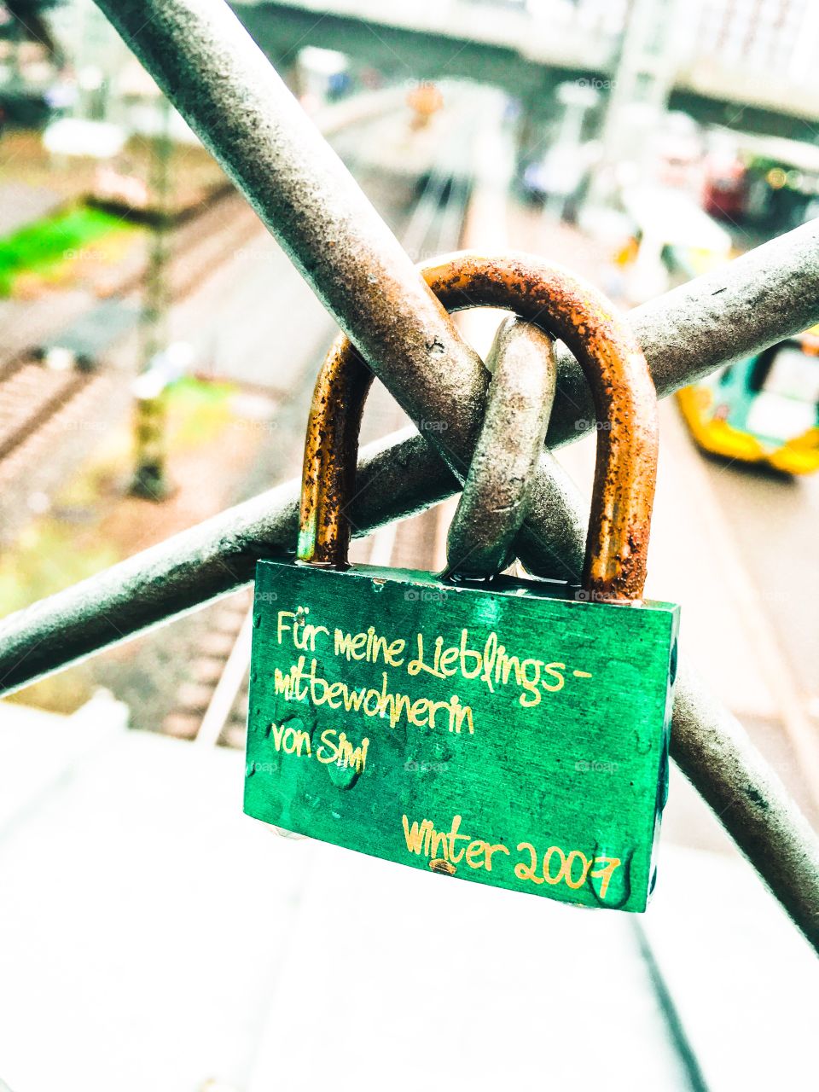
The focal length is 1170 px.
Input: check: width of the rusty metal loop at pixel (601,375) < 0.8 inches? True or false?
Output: False
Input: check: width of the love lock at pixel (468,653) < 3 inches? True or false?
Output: True
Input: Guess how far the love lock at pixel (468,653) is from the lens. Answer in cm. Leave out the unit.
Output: 13.0
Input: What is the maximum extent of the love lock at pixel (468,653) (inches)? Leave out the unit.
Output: 2.7
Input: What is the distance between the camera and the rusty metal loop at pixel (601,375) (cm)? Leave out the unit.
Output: 11.7
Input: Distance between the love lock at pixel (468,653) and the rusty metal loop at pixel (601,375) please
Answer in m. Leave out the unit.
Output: 0.034
